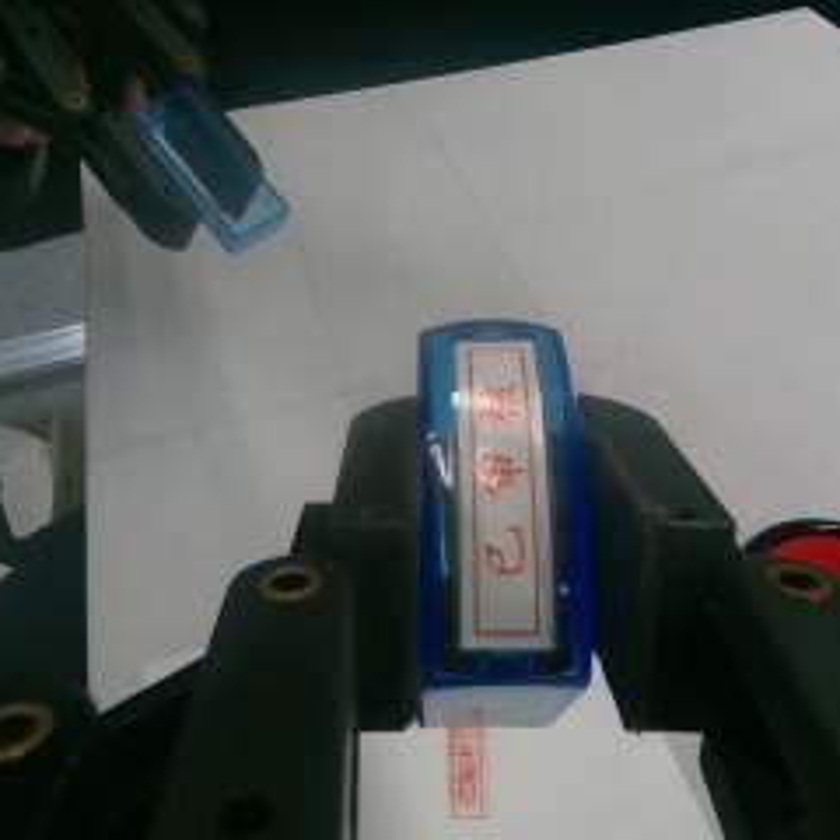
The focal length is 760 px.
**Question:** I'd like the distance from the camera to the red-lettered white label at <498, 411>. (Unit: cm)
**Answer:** roughly 9.2 cm

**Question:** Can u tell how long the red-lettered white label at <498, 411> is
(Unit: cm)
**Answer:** roughly 3.7 cm

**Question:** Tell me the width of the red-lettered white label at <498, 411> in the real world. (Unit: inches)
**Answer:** roughly 0.4 in

